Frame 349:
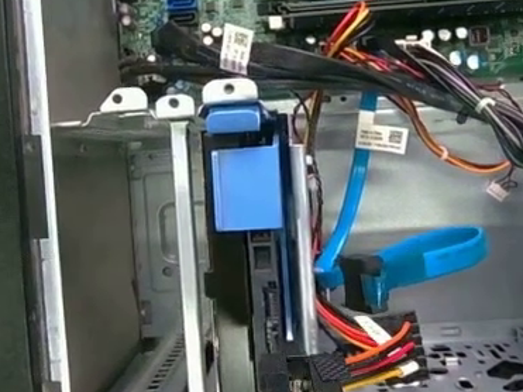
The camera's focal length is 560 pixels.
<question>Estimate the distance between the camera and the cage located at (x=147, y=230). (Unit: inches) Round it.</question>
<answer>13</answer>
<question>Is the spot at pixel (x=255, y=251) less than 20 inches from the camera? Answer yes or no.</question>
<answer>Yes</answer>
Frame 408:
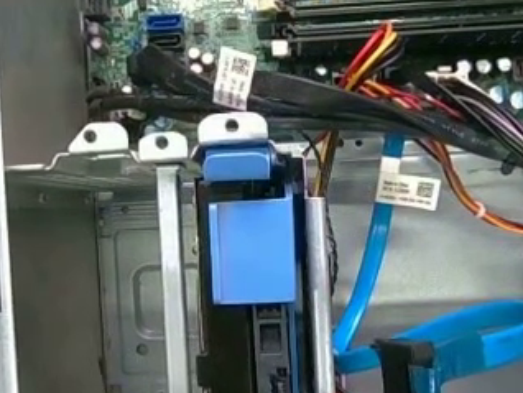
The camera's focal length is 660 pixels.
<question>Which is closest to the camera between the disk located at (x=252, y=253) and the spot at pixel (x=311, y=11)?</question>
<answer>disk located at (x=252, y=253)</answer>
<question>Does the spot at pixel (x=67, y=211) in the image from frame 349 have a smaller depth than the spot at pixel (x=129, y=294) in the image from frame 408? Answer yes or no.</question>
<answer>Yes</answer>
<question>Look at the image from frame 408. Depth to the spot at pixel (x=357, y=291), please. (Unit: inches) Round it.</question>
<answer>10</answer>
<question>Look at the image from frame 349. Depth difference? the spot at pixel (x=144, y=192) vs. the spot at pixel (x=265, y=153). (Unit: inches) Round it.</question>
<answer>6</answer>
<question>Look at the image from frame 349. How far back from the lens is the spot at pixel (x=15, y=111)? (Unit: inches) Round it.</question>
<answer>7</answer>
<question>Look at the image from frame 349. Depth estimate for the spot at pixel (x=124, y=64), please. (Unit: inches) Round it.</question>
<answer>12</answer>
